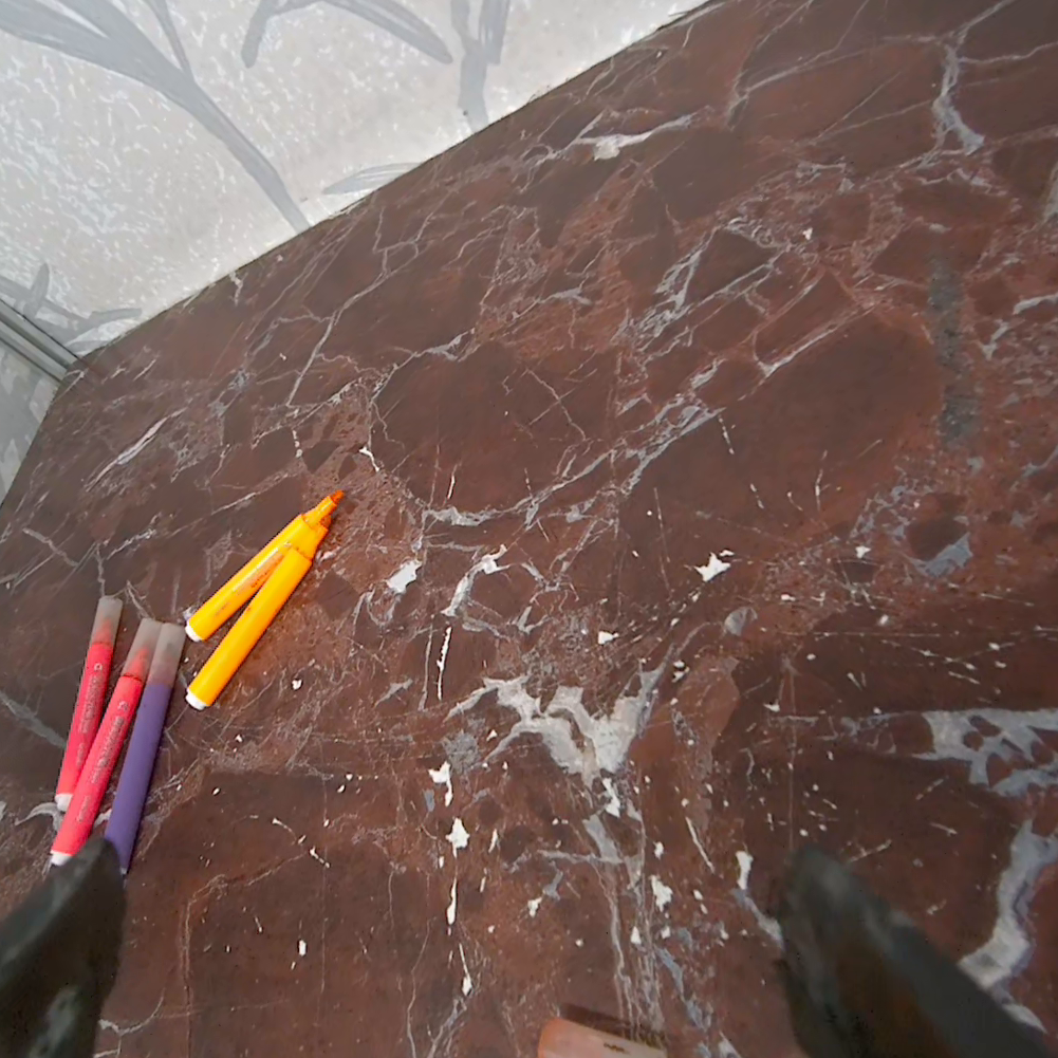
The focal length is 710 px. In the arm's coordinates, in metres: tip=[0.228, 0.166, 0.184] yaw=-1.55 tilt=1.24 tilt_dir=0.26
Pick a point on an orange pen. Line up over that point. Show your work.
Orange pen: pixel (274, 573)
Spot straight below the gripper: (779, 995)
Gap right in the image ≈ -0.223 m
Gap up in the image ≈ 0.206 m
Image right, in the arm's axes = (cos(yaw), sin(yaw)) = (cos(-1.55), sin(-1.55)) = (0.021, -1.000)
Image up, in the arm's axes = (-sin(yaw), cos(yaw)) = (1.000, 0.021)
Move = gap right × image right + gap up × image up = -0.223 × (0.021, -1.000) + 0.206 × (1.000, 0.021) = (0.201, 0.227) m
Goal = tip + move = (0.228, 0.166) + (0.201, 0.227) = (0.429, 0.393) m
Length of the move = √(0.201² + 0.227²) = 0.303 m
Lined up to begin with (within 0.02 m)? 0.303 ≥ 0.02, so no
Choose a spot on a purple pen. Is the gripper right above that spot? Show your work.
Purple pen: pixel (141, 758)
Spot straight below the gripper: (779, 995)
Gap right in the image ≈ -0.307 m
Gap up in the image ≈ 0.120 m
Image right, in the arm's axes = (cos(yaw), sin(yaw)) = (cos(-1.55), sin(-1.55)) = (0.021, -1.000)
Image up, in the arm's axes = (-sin(yaw), cos(yaw)) = (1.000, 0.021)
Move = gap right × image right + gap up × image up = -0.307 × (0.021, -1.000) + 0.120 × (1.000, 0.021) = (0.114, 0.310) m
Goal = tip + move = (0.228, 0.166) + (0.114, 0.310) = (0.342, 0.476) m
Length of the move = √(0.114² + 0.310²) = 0.330 m
Lined up (within 0.02 m)? 0.330 ≥ 0.02, so no
